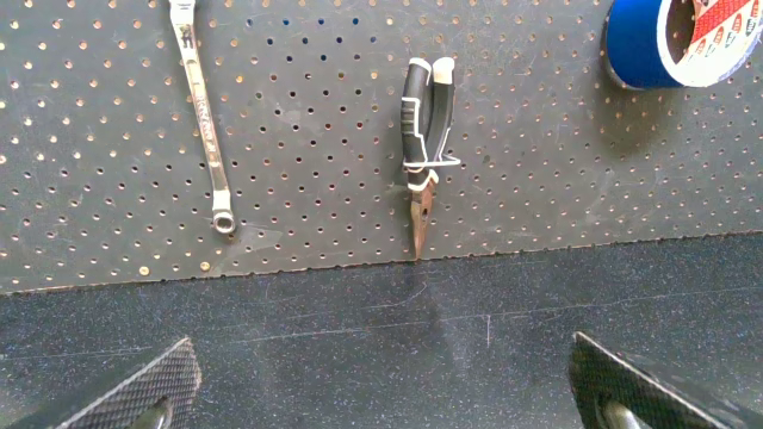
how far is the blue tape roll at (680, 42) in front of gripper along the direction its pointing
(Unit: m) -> 0.302m
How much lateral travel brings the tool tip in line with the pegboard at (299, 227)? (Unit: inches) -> left 3.2in
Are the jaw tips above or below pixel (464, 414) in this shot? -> above
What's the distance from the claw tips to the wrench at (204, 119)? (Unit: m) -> 0.257m
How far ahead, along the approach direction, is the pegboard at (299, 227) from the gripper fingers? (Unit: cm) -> 22.7cm
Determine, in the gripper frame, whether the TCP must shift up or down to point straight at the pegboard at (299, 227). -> down
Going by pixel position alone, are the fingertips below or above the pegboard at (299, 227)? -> below
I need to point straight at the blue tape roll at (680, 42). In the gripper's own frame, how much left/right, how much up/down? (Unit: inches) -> right 9.5in; up 2.4in
